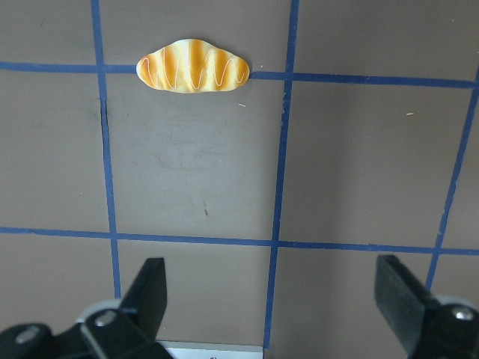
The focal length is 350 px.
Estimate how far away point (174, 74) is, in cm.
40.8
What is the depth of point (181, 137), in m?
0.466
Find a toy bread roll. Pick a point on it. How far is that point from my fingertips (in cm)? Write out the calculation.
Where the fingertips would meet: pixel (270, 263), depth ≈ 15.9 cm
Toy bread roll: pixel (187, 66), depth ≈ 40.4 cm
Ahead = object depth − fingertip depth = 40.4 − 15.9 = 24.5 cm
Right of the fingertips ≈ -7.9 cm
Down from the fingertips ≈ -16.7 cm
Distance = √(ahead² + right² + down²) = √(24.5² + (-7.9)² + (-16.7)²) = 30.7 cm
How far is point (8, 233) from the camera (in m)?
0.519
